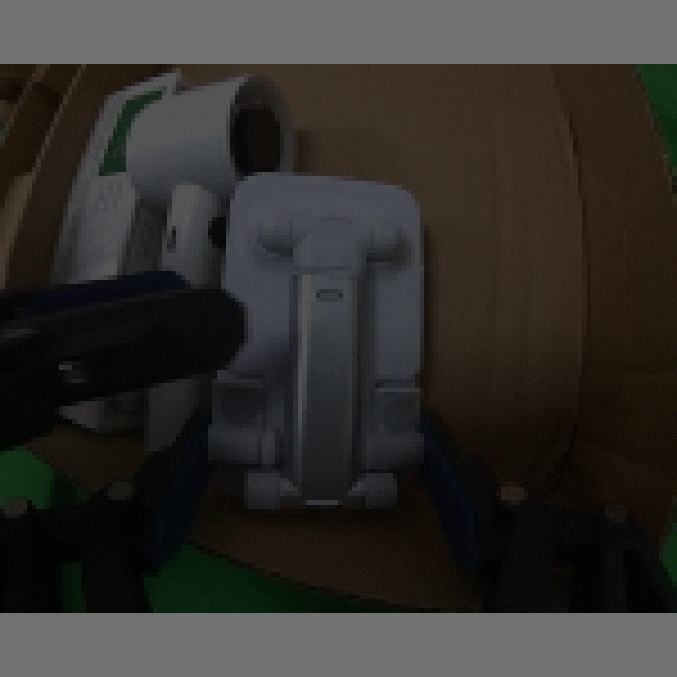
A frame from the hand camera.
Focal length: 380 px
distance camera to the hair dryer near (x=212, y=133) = 4.3in
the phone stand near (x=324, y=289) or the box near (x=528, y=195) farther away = the box
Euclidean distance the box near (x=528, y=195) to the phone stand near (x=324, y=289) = 3.8in
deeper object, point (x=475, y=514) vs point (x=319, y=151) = point (x=319, y=151)
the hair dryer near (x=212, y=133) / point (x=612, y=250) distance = 5.6in
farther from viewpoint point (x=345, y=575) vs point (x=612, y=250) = point (x=612, y=250)
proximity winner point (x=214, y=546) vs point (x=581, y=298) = point (x=214, y=546)
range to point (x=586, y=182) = 4.8in
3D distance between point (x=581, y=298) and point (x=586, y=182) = 1.9in
